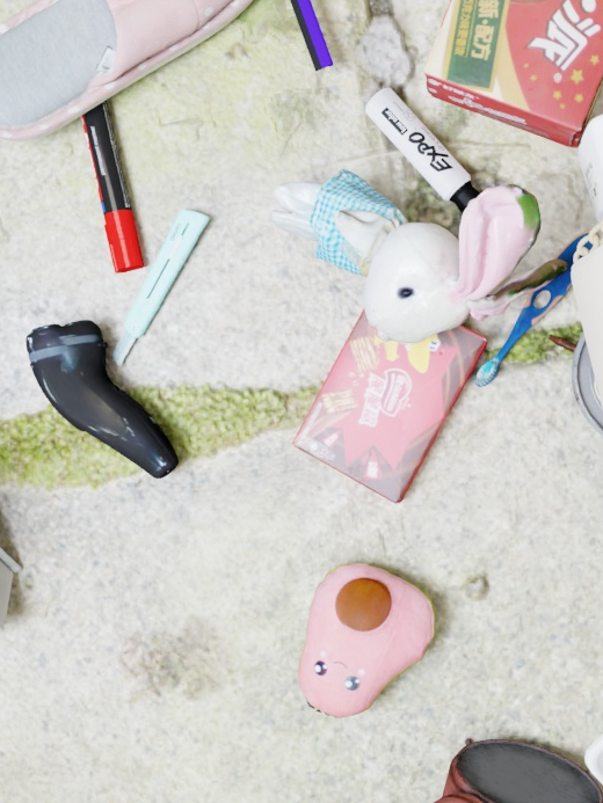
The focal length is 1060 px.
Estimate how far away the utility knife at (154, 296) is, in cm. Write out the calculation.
Edge pixels: (198, 211), (113, 359)
Real size across the line of sight ≈ 12.6 cm
Size in the image = √((198 − 113)² + (359 − 211)²) = 171 px
Depth = focal length × real size / size in the image = 1060 × 12.6 / 171 = 78.1 cm
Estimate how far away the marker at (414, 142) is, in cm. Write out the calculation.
Edge pixels: (372, 95), (469, 202)
Real size across the line of sight ≈ 10.2 cm
Size in the image = √((469 − 372)² + (202 − 95)²) = 144 px
Depth = focal length × real size / size in the image = 1060 × 10.2 / 144 = 75.1 cm
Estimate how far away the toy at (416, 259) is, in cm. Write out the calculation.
Edge pixels: (274, 218), (535, 241)
Real size across the line of sight ≈ 17.2 cm
Size in the image = √((535 − 274)² + (241 − 218)²) = 262 px
Depth = focal length × real size / size in the image = 1060 × 17.2 / 262 = 69.6 cm
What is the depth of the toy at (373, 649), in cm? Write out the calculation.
Edge pixels: (356, 563), (356, 715)
Real size across the line of sight ≈ 10.6 cm
Size in the image = 715 − 563 = 152 px
Depth = focal length × real size / size in the image = 1060 × 10.6 / 152 = 73.9 cm
